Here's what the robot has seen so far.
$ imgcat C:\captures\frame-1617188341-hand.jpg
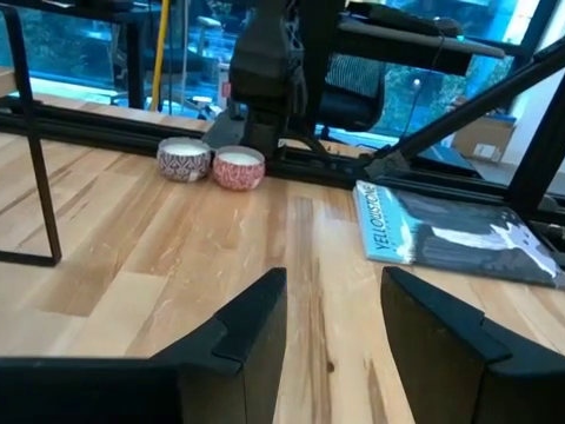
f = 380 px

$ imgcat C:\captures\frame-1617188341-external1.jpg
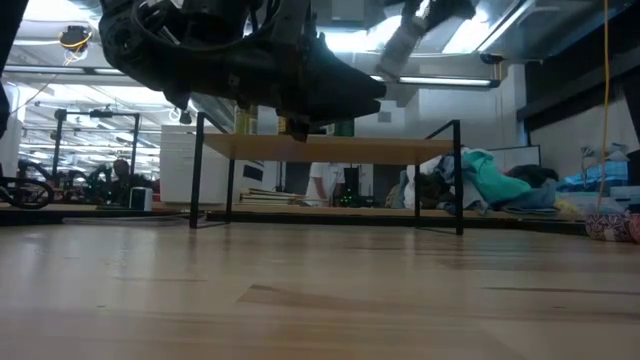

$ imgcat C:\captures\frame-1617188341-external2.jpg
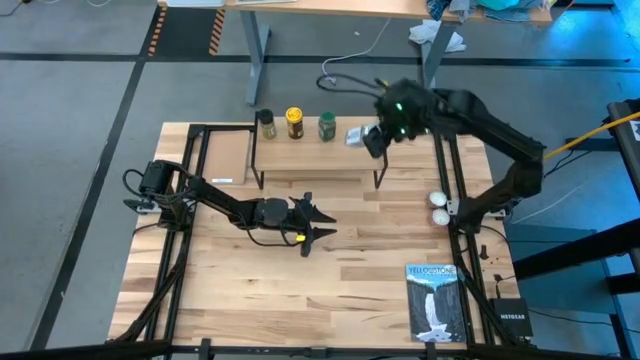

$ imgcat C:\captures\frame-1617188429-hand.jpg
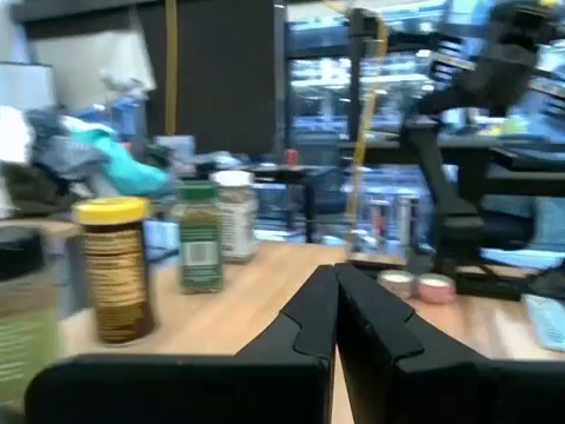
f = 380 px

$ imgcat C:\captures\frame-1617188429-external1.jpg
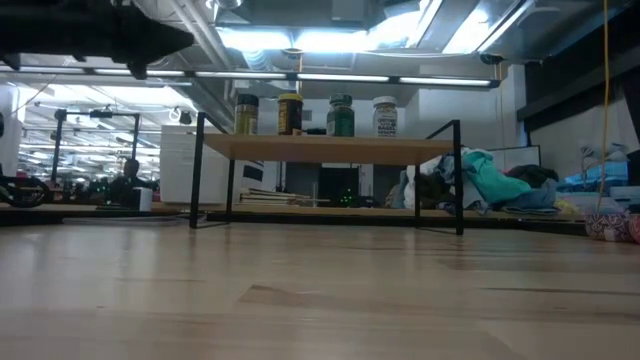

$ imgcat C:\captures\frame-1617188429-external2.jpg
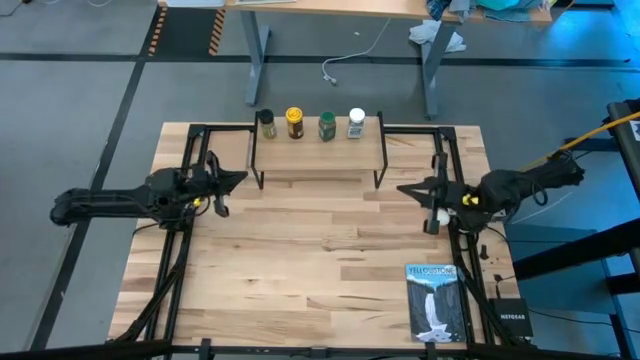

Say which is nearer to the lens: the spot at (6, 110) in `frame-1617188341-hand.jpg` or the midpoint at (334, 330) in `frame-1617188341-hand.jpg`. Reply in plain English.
The midpoint at (334, 330) in `frame-1617188341-hand.jpg` is nearer the lens.
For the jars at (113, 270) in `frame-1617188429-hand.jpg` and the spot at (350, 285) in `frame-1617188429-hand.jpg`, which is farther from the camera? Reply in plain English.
The jars at (113, 270) in `frame-1617188429-hand.jpg`.
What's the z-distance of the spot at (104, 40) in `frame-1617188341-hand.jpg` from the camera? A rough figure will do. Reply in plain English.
Roughly 111 in from the viewpoint.
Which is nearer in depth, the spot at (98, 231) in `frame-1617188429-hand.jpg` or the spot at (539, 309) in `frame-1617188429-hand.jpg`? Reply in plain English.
The spot at (98, 231) in `frame-1617188429-hand.jpg`.
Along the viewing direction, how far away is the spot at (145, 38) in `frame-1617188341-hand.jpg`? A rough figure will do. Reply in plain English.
It's about 81 in away.
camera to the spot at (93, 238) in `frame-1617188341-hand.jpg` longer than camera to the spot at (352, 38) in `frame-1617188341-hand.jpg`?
No.
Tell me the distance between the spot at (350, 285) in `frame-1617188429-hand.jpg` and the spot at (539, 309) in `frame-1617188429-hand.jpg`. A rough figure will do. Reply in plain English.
About 27 in, straight-line.
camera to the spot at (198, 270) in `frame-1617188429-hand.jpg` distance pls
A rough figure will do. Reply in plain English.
About 15 in from the camera.
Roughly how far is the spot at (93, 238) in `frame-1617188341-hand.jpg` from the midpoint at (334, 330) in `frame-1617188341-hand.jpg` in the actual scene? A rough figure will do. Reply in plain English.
Looks like 9 in.
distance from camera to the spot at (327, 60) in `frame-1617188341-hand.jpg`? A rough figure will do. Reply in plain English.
33 in from the camera.
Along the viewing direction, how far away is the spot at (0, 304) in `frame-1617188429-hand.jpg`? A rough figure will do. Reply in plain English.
Approximately 8 in.
